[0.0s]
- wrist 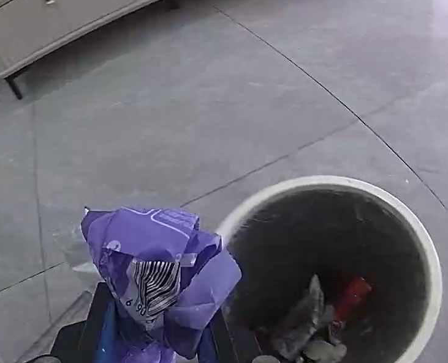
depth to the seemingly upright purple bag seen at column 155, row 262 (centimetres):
10
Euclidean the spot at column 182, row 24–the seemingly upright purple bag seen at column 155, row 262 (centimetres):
140
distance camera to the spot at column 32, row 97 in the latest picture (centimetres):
128
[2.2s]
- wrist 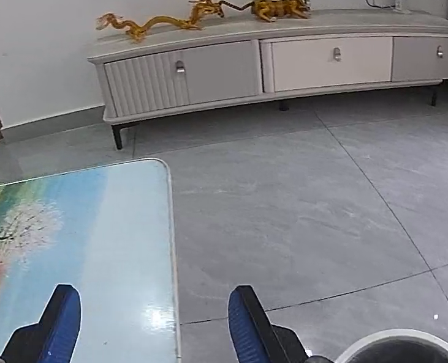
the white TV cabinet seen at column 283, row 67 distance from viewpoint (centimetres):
145
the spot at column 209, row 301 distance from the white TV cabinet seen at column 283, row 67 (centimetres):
98
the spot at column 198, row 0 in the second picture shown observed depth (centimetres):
140
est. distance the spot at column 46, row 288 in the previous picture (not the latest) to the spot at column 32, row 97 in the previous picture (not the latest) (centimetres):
87
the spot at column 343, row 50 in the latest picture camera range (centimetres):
144
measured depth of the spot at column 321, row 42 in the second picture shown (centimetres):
140
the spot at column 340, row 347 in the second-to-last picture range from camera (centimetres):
46
